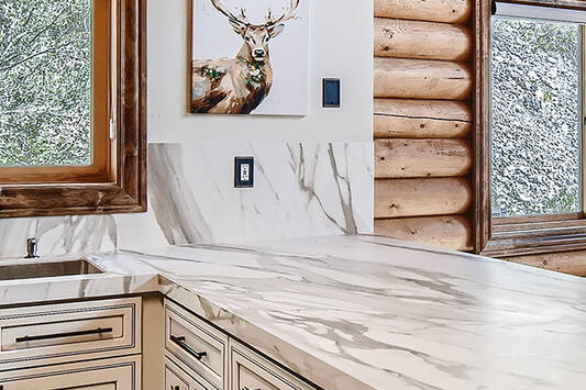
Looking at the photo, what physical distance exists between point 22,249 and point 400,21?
1.87 m

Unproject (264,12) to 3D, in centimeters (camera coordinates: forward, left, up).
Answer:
(299, 11, 71)

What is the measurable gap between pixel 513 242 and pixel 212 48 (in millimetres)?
1732

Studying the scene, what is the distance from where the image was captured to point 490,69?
3638 millimetres

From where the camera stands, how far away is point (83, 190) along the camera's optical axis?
266 cm

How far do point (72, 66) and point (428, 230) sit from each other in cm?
170

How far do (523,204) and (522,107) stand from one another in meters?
0.48

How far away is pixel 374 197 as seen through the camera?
11.0 ft

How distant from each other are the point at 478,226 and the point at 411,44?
34.3 inches

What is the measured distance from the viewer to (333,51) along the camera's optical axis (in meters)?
3.17

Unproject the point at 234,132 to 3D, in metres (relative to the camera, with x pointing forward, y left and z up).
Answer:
(2.96, 0.23, 0.24)

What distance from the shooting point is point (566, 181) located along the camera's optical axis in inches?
160

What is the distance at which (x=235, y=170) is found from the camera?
2.95m

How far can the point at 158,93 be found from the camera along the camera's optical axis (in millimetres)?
2805

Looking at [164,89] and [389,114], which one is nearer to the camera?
[164,89]

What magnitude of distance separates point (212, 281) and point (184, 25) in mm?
1128

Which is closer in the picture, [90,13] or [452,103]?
[90,13]

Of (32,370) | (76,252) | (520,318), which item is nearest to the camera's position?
(520,318)

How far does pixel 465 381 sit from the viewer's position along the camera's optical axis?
1294mm

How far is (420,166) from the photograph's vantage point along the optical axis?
137 inches

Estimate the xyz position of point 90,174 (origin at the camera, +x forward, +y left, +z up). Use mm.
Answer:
(2790, 746, 77)

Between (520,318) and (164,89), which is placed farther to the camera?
(164,89)

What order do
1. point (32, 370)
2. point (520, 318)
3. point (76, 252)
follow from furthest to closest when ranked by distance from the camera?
point (76, 252) > point (32, 370) > point (520, 318)
